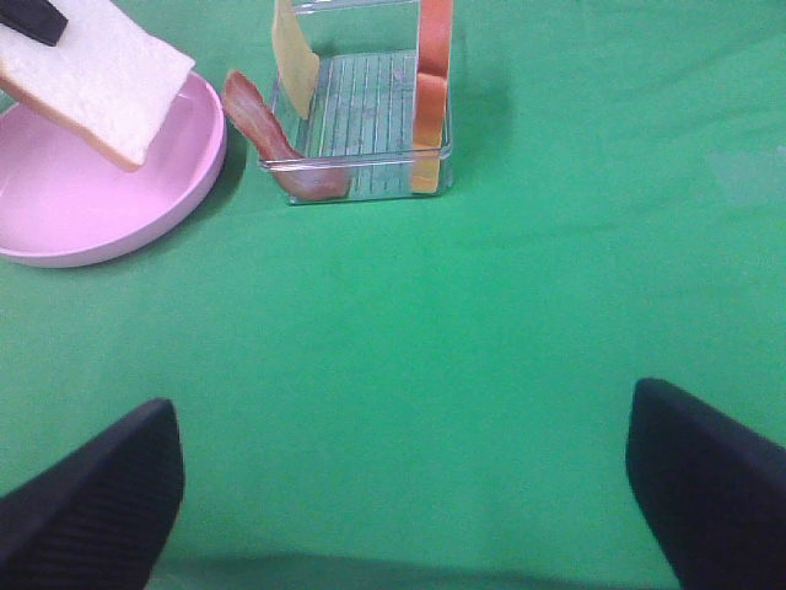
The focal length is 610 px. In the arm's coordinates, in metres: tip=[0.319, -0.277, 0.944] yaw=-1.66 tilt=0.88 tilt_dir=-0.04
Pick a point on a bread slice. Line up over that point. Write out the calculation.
Bread slice: at (111, 79)
Where the gripper would land: (409, 547)
Gap right in the image ≈ -0.179 m
Gap up in the image ≈ 0.266 m
Image right, in the arm's axes = (cos(yaw), sin(yaw)) = (cos(-1.66), sin(-1.66)) = (-0.089, -0.996)
Image up, in the arm's axes = (-sin(yaw), cos(yaw)) = (0.996, -0.089)
Move = gap right × image right + gap up × image up = -0.179 × (-0.089, -0.996) + 0.266 × (0.996, -0.089) = (0.281, 0.155) m
Goal = tip + move = (0.319, -0.277) + (0.281, 0.155) = (0.600, -0.122) m
Distance to move = √(0.281² + 0.155²) = 0.321 m
Lined up already (within 0.02 m)? 0.321 ≥ 0.02, so no
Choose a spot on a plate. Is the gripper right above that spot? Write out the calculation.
Plate: at (71, 209)
Where the gripper would land: (409, 547)
Gap right in the image ≈ -0.244 m
Gap up in the image ≈ 0.236 m
Image right, in the arm's axes = (cos(yaw), sin(yaw)) = (cos(-1.66), sin(-1.66)) = (-0.089, -0.996)
Image up, in the arm's axes = (-sin(yaw), cos(yaw)) = (0.996, -0.089)
Move = gap right × image right + gap up × image up = -0.244 × (-0.089, -0.996) + 0.236 × (0.996, -0.089) = (0.257, 0.222) m
Goal = tip + move = (0.319, -0.277) + (0.257, 0.222) = (0.576, -0.055) m
Distance to move = √(0.257² + 0.222²) = 0.340 m
Lined up (within 0.02 m)? 0.340 ≥ 0.02, so no
